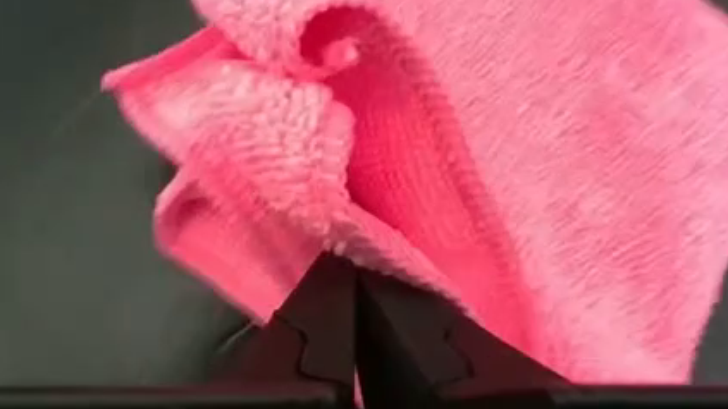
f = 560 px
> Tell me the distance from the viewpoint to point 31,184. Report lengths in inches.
It's 5.2 inches away.
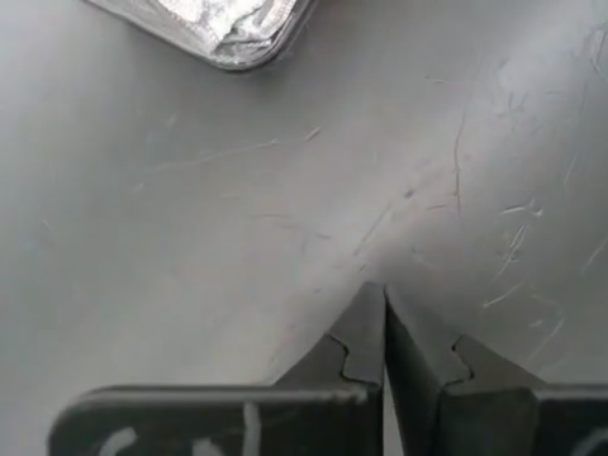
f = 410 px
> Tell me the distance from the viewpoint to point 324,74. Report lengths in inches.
It's 8.3 inches away.
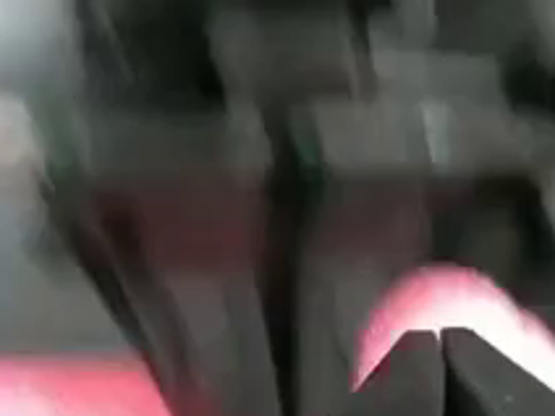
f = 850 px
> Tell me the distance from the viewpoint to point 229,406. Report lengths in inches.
It's 6.2 inches away.
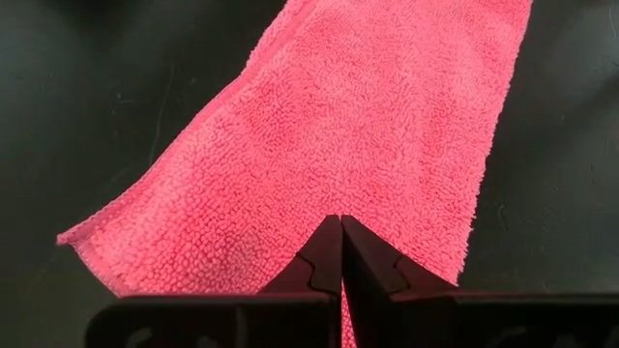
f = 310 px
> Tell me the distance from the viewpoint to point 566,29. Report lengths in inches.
It's 9.0 inches away.
